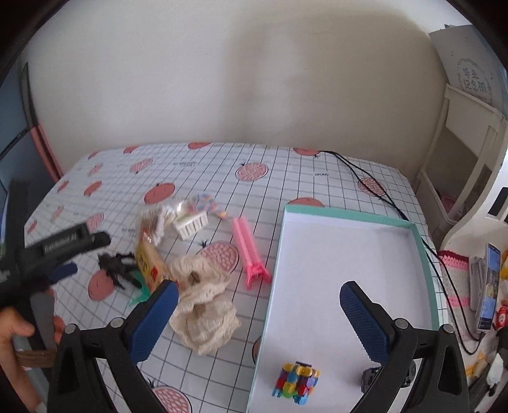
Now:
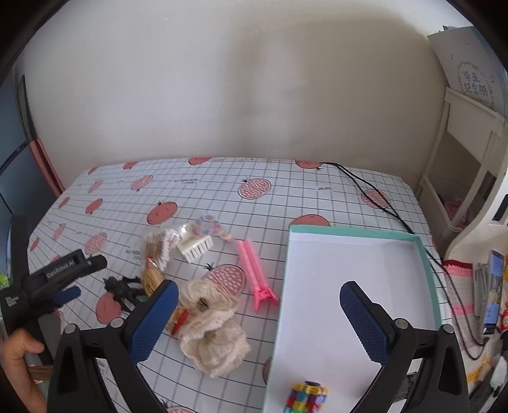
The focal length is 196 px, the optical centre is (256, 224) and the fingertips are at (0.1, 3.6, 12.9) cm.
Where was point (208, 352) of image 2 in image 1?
[197, 327]
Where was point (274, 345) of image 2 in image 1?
[264, 324]
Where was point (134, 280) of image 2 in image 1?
[127, 255]
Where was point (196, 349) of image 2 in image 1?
[185, 324]
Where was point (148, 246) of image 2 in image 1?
[143, 222]
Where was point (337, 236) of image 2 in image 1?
[332, 219]
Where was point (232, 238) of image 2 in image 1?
[227, 216]
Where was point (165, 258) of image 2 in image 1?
[160, 233]
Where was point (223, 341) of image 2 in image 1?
[213, 314]
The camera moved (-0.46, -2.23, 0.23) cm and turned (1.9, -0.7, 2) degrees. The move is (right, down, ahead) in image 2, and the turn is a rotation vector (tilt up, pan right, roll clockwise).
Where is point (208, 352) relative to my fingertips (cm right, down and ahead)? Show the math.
Same point in image 1: (197, 327)
Lens distortion: too large to triangulate
Depth ≈ 17.4 cm
Right of the camera ≈ -5.2 cm
Down from the camera ≈ 13.8 cm
Offset = (right, down, depth) - fingertips = (-5.2, 13.8, 17.4) - (0.1, 3.6, 12.9) = (-5.3, 10.2, 4.5) cm
Is that point where the fingertips would close? no
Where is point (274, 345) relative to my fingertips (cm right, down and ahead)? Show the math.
Same point in image 1: (264, 324)
Lens distortion: too large to triangulate
Depth ≈ 18.2 cm
Right of the camera ≈ 1.9 cm
Down from the camera ≈ 13.0 cm
Offset = (right, down, depth) - fingertips = (1.9, 13.0, 18.2) - (0.1, 3.6, 12.9) = (1.8, 9.4, 5.3) cm
Is that point where the fingertips would close? no
